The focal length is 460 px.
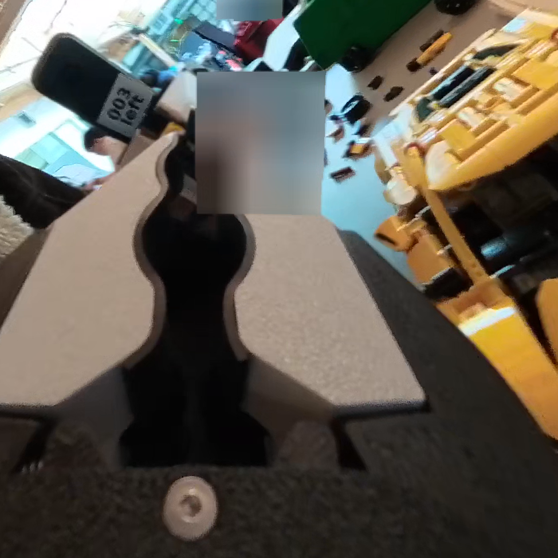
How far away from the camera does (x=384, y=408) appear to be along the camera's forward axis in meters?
0.072

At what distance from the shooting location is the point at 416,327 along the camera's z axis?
3.24 inches

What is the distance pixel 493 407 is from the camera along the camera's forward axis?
0.074 metres

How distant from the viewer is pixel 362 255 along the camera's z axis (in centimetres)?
9.4

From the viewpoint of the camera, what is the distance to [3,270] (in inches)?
3.11

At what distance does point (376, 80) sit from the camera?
1.598 feet

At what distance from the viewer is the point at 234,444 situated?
11.24 inches

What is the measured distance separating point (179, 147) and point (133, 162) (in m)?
0.015

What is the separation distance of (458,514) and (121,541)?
1.48 inches

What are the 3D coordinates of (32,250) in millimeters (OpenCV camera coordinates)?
(-48, -6, 84)

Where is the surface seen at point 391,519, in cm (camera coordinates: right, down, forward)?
(1.1, 2.4, 5.7)

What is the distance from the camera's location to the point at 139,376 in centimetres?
7.1

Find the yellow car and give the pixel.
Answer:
(530,152)
